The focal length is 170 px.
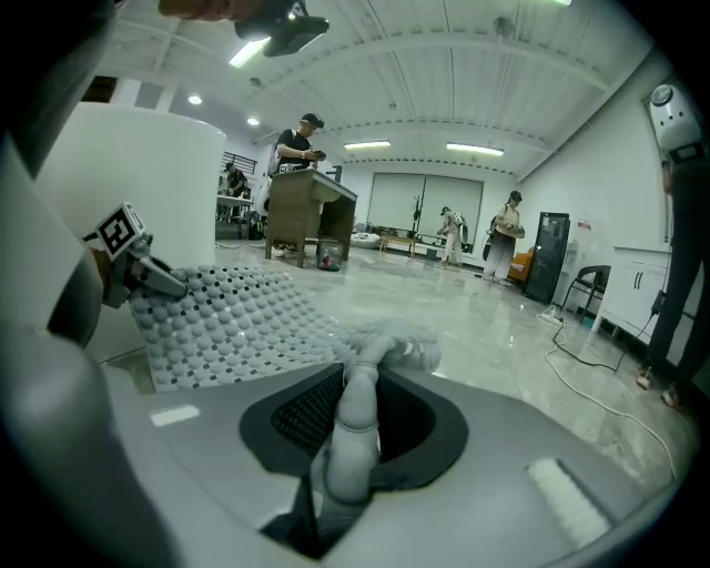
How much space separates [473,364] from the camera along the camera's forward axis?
0.960 feet

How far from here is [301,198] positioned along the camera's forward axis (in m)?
1.073
